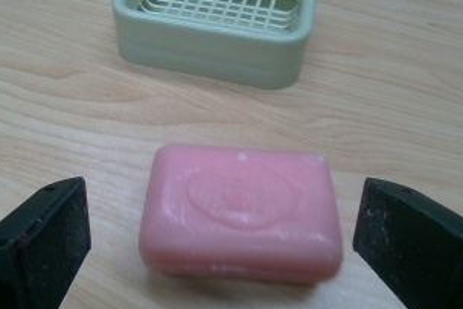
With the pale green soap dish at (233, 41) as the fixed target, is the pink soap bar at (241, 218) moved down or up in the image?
up
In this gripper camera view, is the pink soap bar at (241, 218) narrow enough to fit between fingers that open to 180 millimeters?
yes
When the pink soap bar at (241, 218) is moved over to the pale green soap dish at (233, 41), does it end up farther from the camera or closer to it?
farther
